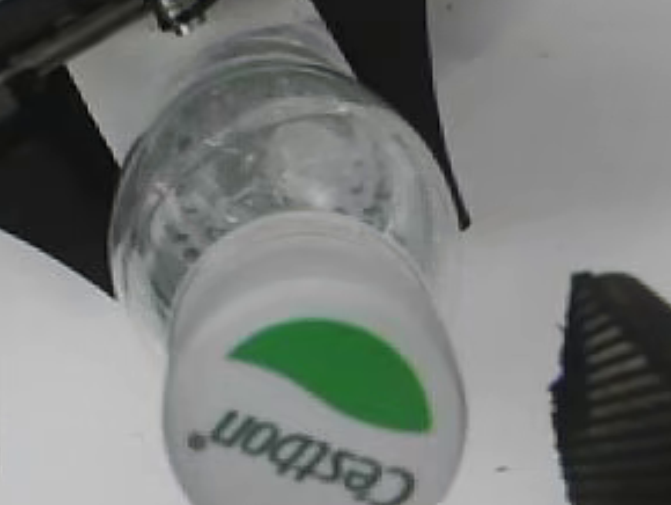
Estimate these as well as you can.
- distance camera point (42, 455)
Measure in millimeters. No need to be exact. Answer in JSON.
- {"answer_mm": 294}
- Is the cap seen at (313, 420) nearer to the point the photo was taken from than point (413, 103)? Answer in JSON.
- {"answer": true}
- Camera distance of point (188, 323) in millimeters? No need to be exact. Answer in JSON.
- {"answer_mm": 112}
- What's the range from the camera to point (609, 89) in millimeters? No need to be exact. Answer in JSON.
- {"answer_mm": 281}
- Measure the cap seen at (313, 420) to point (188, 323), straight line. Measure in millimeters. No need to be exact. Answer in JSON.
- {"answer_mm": 15}
